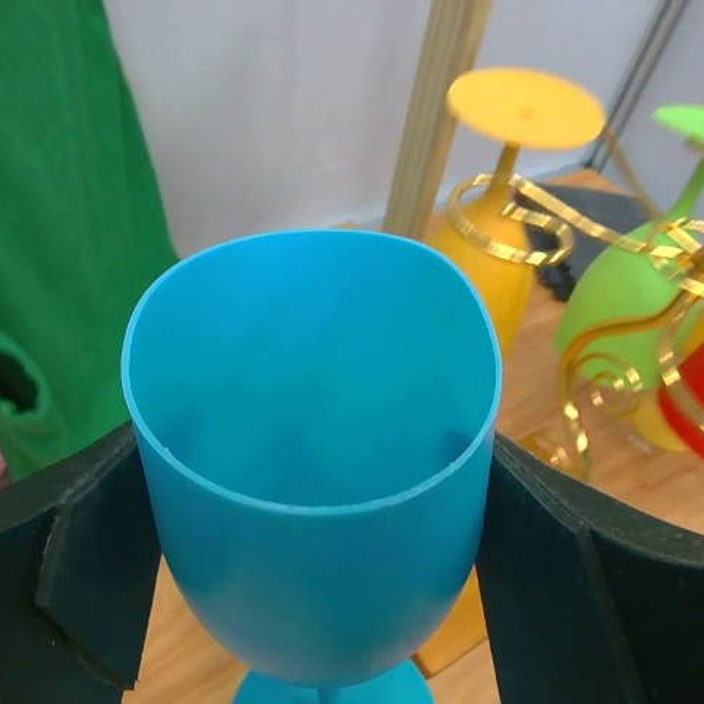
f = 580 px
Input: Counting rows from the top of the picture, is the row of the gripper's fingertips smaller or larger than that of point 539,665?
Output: The row number is smaller for the gripper's fingertips.
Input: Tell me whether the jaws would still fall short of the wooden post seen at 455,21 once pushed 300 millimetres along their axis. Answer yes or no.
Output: yes
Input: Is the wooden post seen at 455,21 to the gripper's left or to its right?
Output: Pretty sure it's right.
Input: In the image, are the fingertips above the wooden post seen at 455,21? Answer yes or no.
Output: No.
